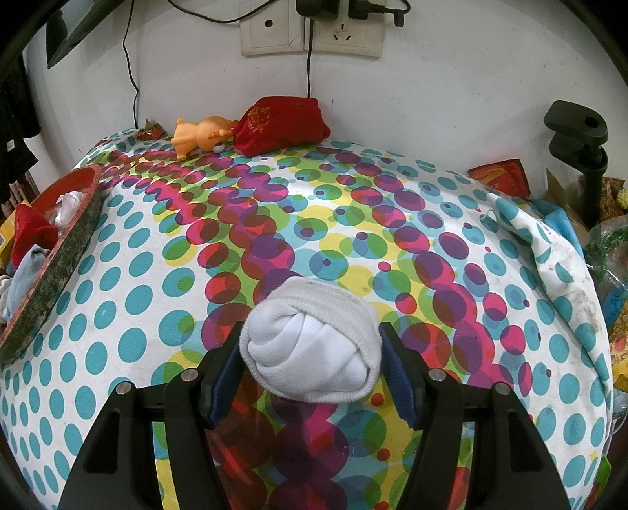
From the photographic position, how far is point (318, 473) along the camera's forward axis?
7.9cm

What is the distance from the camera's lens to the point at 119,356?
0.349 feet

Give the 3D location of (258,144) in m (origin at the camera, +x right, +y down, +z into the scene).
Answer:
(-0.059, -0.130, 0.231)

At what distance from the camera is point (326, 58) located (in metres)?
0.192

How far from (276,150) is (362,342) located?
23.8cm

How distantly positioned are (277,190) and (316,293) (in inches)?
5.35

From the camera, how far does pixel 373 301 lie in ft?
0.446

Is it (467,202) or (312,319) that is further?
(467,202)

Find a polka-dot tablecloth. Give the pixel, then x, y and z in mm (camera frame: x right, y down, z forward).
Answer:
(157, 283), at (-108, 12, 141)

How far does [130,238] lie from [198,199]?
74 mm

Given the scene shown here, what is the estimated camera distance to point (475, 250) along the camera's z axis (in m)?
0.162

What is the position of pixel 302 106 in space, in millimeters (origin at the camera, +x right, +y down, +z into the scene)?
(-13, -174, 221)

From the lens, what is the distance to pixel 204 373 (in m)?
0.076

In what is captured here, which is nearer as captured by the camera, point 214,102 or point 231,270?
point 231,270

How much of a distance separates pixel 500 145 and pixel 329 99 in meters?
0.211

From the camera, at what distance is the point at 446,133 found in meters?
0.215

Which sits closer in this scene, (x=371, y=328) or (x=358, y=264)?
(x=371, y=328)

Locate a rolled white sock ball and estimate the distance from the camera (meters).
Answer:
(310, 345), 0.083 meters

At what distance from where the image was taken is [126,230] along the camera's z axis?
0.576ft

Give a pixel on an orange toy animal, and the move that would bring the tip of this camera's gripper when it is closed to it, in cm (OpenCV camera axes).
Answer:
(196, 135), offset (-13.7, -18.8, 9.9)
